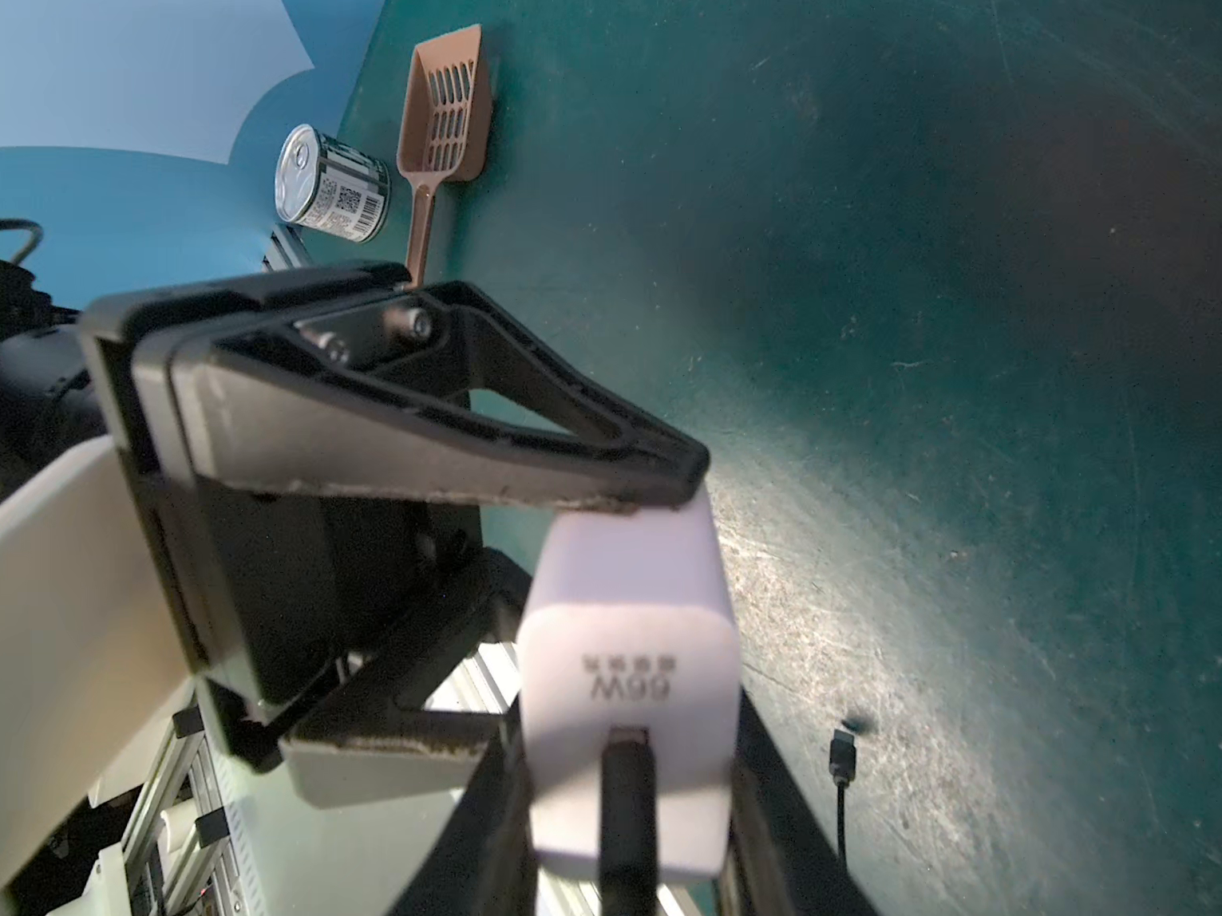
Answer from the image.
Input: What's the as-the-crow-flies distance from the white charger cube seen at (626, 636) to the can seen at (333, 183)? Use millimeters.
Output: 483
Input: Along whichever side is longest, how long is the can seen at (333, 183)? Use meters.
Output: 0.097
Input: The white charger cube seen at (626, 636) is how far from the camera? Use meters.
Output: 0.071
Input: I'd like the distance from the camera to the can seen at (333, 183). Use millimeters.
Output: 440
